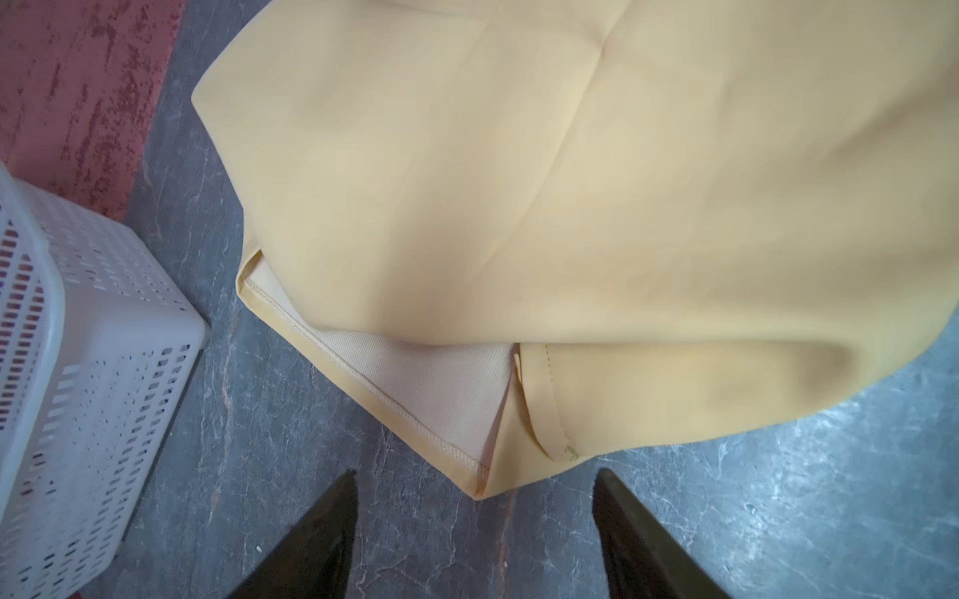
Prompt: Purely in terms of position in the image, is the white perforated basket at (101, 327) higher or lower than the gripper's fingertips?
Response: higher

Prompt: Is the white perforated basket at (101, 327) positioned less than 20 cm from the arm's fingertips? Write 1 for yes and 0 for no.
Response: 0

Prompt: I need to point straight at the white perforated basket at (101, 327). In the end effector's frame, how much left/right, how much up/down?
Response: 24.9 cm left; 3.0 cm down

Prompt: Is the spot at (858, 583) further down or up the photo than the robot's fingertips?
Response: down

